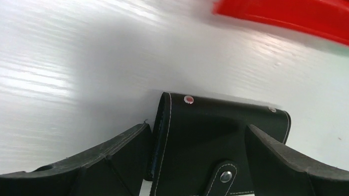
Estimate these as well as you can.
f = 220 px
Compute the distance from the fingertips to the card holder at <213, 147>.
0.018 metres.
